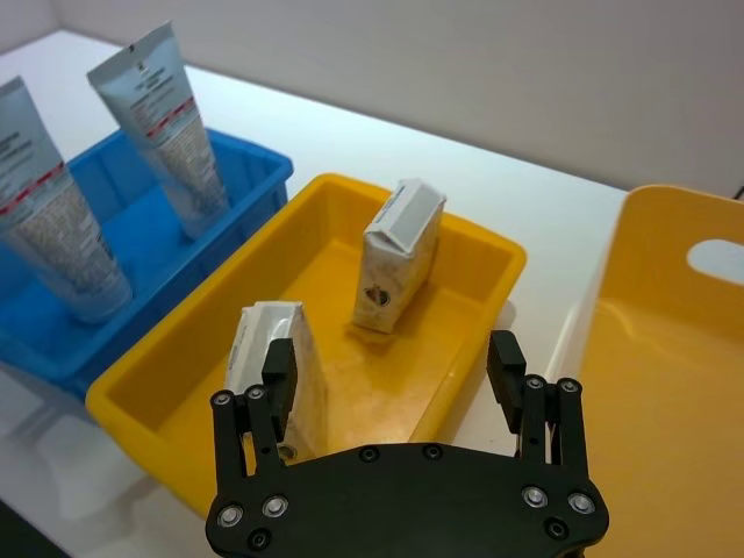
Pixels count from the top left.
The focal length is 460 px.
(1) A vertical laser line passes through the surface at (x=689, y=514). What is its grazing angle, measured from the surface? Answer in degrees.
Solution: About 89°.
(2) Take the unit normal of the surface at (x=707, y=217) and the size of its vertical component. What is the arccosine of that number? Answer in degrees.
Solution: About 90°.
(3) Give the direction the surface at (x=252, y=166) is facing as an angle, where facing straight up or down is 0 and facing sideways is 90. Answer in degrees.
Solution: About 85°.
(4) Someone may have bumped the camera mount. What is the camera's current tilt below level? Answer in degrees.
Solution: About 51°.
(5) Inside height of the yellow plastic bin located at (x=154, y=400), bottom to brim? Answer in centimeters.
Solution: About 6.8 cm.
